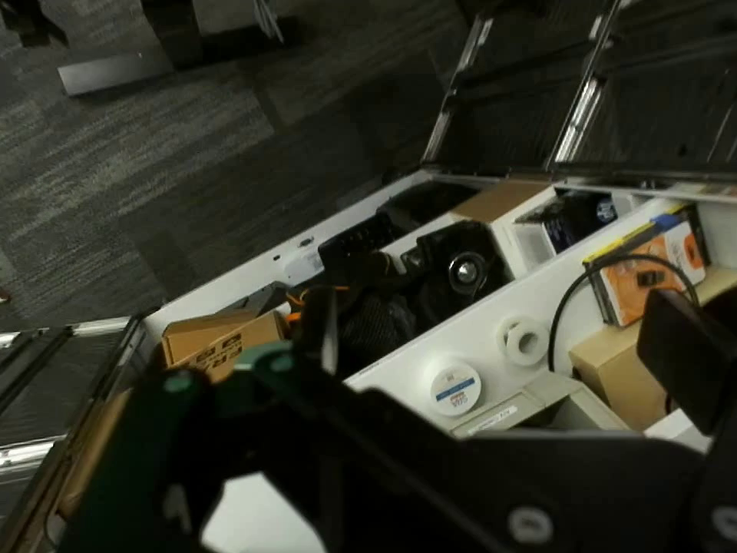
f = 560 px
Operator: Estimate, in the real 3D scene, the distance from the point at 476,425 to the point at 692,256. Measure in cm.
Robot: 33.4 cm.
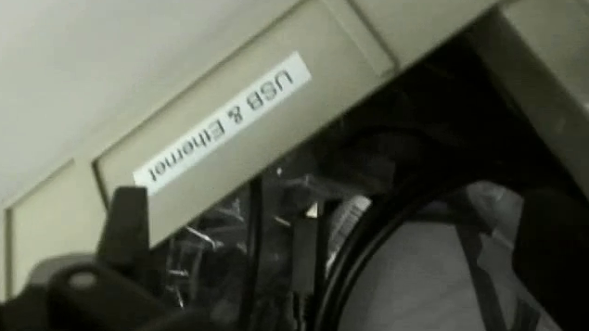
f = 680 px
Operator: Estimate, in the real 3D scene, the distance from the point at 262,50 to the point at 427,288. Measure in cm.
Robot: 14.4 cm.
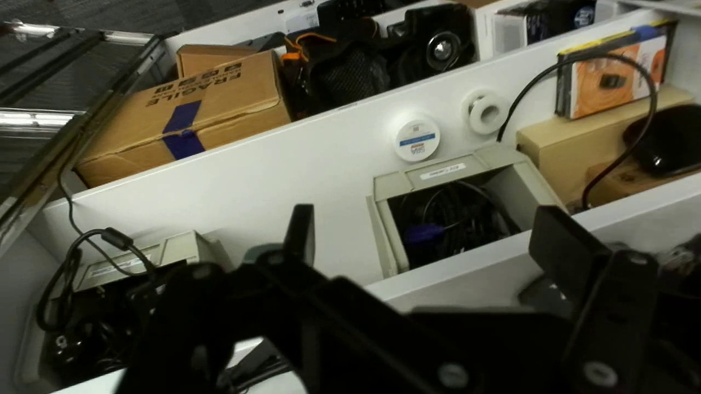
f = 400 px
Operator: Estimate, in the real 3D scene, the distance from the point at 45,51 to the point at 306,214. Measure in cm.
Robot: 110.4 cm.
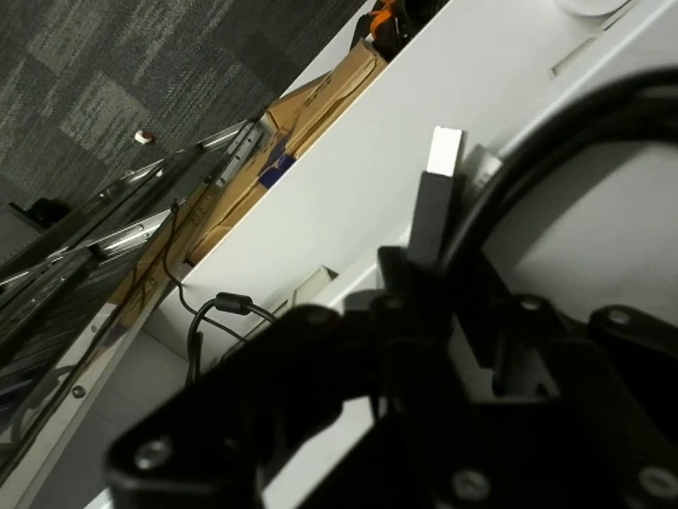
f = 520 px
Operator: Estimate, in the real 3D scene, the distance from the point at 328,329 to the point at 274,87. Measure in cm.
Robot: 132.9 cm.
